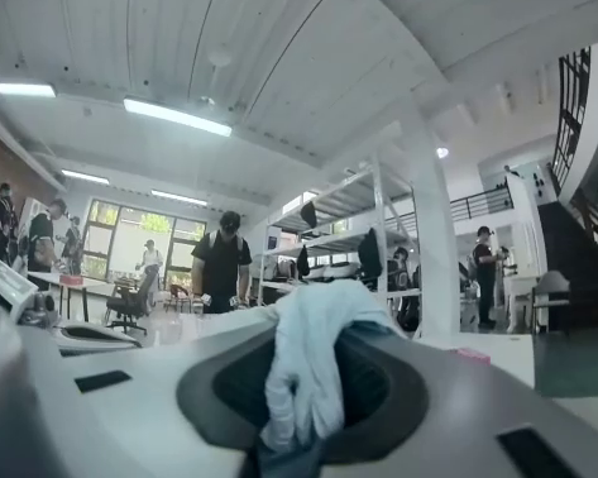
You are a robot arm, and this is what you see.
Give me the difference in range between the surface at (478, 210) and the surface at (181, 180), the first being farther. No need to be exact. 1.8 m.
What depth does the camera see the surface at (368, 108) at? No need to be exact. 1.8 m.
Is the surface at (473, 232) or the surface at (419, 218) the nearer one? The surface at (419, 218).
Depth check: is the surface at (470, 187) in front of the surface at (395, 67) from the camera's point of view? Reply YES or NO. NO.
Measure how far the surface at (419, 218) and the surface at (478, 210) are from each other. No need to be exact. 6.8 m.
